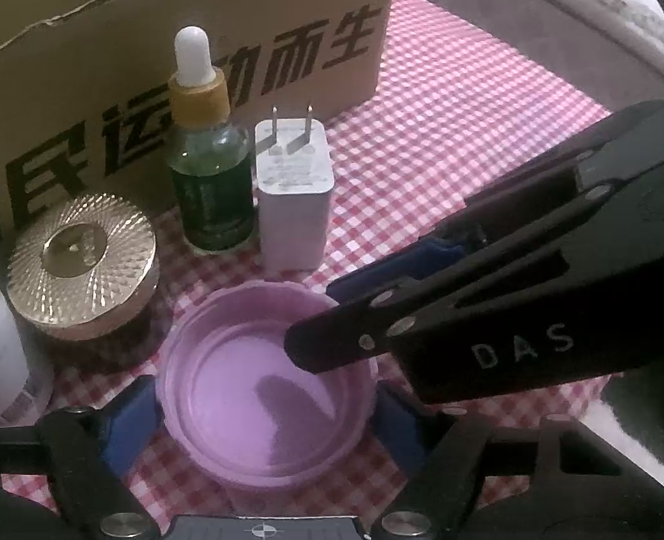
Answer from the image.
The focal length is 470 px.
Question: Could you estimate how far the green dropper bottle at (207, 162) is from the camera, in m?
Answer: 0.152 meters from the camera.

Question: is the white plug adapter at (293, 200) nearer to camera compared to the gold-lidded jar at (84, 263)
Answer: Nope.

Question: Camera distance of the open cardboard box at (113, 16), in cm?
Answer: Depth: 11.9 centimeters.

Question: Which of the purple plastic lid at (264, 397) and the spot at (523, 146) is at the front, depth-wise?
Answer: Going with the purple plastic lid at (264, 397).

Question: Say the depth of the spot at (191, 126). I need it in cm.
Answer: 14.2 centimeters, roughly.

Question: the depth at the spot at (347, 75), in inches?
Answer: That's 9.0 inches.

